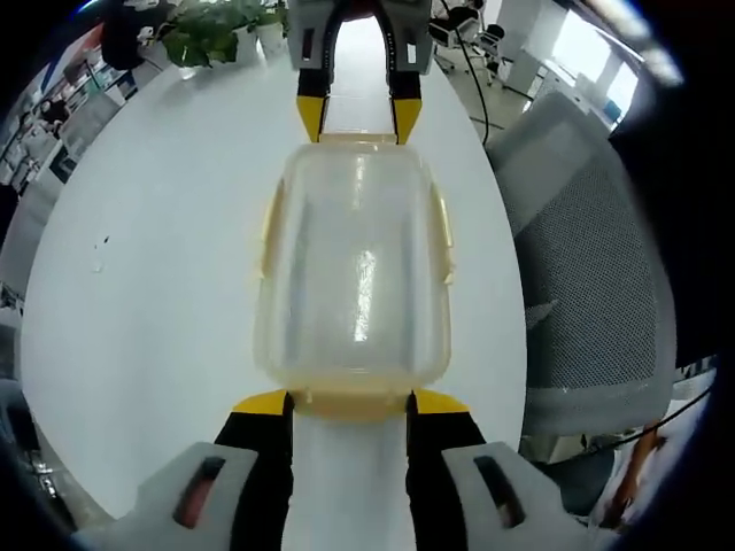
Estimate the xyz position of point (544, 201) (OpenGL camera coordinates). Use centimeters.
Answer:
(25.9, 10.8, -25.7)

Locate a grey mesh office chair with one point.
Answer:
[586, 264]

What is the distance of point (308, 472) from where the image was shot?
0.529ft

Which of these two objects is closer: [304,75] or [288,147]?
[304,75]

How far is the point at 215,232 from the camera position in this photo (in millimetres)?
235

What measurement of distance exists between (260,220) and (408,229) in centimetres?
15.6

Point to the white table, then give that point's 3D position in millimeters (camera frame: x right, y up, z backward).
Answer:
(161, 253), at (-245, 31, -223)

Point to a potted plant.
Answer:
[213,35]

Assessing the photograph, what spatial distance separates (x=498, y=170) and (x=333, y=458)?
1.462 ft

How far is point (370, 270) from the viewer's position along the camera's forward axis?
0.181 meters

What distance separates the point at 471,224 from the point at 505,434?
0.236 metres

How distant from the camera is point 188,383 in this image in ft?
0.587

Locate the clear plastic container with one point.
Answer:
(354, 276)

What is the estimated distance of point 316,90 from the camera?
134 mm

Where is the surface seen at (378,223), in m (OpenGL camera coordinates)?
(0.014, 0.044, -0.193)

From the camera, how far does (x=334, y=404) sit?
0.114 metres

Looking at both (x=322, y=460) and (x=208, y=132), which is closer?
(x=322, y=460)

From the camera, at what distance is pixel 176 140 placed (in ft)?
0.975

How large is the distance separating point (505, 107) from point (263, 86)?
2787 mm

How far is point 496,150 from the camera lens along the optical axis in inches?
12.22
